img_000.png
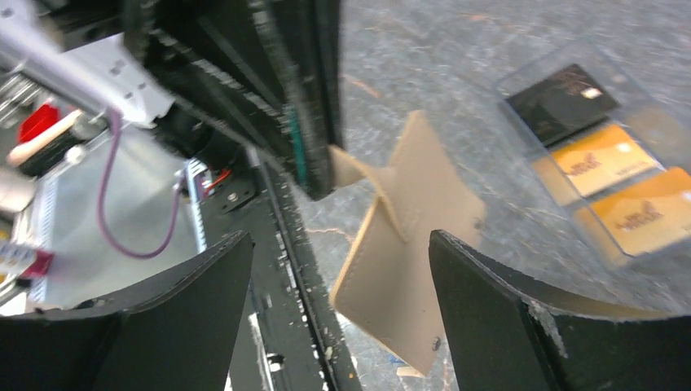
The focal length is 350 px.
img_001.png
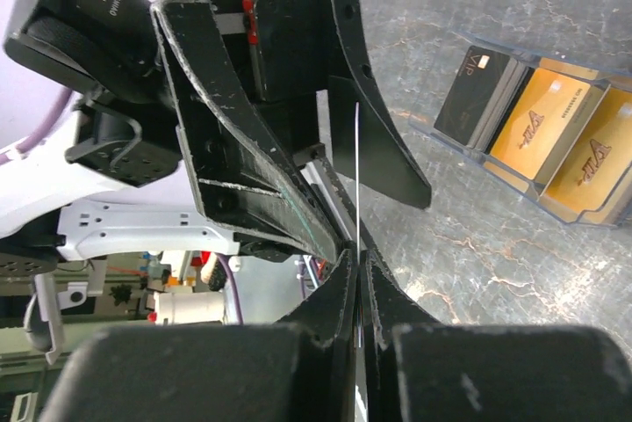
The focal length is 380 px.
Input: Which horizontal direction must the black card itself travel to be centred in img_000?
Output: left
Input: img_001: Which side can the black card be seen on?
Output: right
